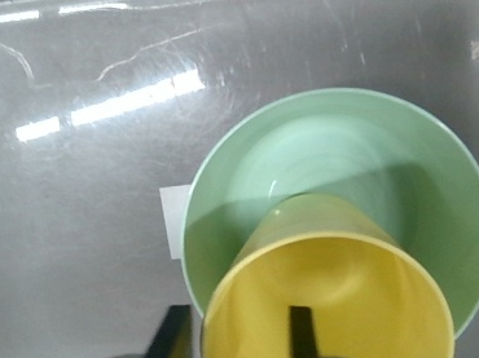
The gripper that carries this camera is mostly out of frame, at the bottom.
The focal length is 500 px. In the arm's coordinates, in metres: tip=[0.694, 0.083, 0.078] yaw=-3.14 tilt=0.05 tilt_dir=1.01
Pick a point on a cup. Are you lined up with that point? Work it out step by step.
Cup: pixel (315, 253)
Spot straight below the gripper: (240, 341)
Error right in the picture: about 0.030 m
Error up in the picture: about 0.011 m
Picture right, in the arm's axes = (cos(yaw), sin(yaw)) = (cos(-3.14), sin(-3.14)) = (-1.000, -0.002)
Picture up, in the arm's axes = (-sin(yaw), cos(yaw)) = (0.002, -1.000)
Move = error right * picture right + error up * picture up = 0.030 * (-1.000, -0.002) + 0.011 * (0.002, -1.000) = (-0.030, -0.011) m
New position = tip + move = (0.694, 0.083) + (-0.030, -0.011) = (0.664, 0.072) m
Length of the move = sqrt((-0.030)^2 + (-0.011)^2) = 0.032 m
Lined up (within 0.02 m)? 0.032 >= 0.02, so no
